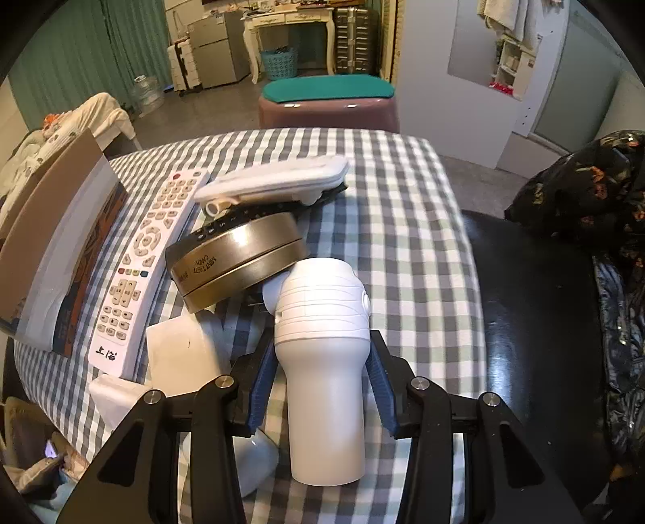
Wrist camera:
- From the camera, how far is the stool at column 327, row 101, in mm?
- 429 mm.
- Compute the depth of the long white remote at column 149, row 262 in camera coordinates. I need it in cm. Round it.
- 16 cm.
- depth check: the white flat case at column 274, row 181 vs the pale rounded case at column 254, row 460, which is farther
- The white flat case lies farther out.
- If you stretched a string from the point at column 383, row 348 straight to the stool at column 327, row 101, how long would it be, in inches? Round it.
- About 20 in apart.
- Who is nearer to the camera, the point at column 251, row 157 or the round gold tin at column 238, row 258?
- Pretty sure it's the round gold tin at column 238, row 258.
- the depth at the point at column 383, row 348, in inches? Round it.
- About 4 in.
